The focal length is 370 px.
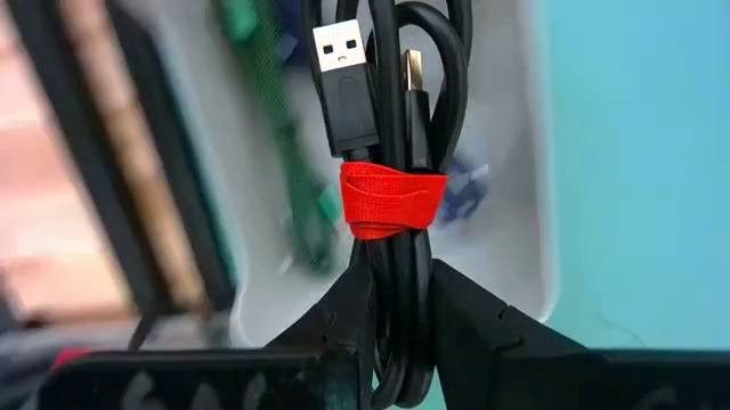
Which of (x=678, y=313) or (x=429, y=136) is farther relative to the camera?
(x=678, y=313)

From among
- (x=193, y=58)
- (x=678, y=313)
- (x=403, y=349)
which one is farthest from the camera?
(x=678, y=313)

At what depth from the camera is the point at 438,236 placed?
0.227 meters

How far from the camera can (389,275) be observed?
9.2 centimetres

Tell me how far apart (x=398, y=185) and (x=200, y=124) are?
11.7cm

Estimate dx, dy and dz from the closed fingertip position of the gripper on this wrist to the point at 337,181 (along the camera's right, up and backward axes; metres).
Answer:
(-0.028, 0.035, -0.103)

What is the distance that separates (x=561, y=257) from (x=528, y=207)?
1.54 inches

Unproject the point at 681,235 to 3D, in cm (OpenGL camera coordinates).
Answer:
(18.4, -1.6, -21.4)

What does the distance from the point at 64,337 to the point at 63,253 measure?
0.061m

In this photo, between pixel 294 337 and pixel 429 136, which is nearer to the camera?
pixel 294 337

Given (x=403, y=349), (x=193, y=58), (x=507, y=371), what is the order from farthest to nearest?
1. (x=193, y=58)
2. (x=403, y=349)
3. (x=507, y=371)

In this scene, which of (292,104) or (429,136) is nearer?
(429,136)

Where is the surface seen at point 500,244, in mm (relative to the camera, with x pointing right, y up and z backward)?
(80, -22, -223)

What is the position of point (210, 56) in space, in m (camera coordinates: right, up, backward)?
(-0.073, 0.071, -0.170)

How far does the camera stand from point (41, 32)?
0.610 ft

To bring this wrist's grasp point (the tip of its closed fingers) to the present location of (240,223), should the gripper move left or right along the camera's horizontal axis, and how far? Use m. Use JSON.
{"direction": "left", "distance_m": 0.072}

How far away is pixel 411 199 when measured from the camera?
0.088 metres

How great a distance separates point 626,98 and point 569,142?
0.035 meters

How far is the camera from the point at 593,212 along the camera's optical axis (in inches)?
8.42

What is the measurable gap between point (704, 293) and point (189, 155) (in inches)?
11.92

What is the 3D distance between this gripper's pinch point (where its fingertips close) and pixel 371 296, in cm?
3.1

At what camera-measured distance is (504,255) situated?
0.224 m

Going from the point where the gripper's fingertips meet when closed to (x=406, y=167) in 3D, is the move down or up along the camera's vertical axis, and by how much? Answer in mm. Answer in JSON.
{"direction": "up", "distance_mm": 29}

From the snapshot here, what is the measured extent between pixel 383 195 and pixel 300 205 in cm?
11.8

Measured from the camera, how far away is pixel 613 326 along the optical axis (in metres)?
0.233

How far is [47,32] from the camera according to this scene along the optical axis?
185 mm

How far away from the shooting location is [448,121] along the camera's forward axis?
0.092m
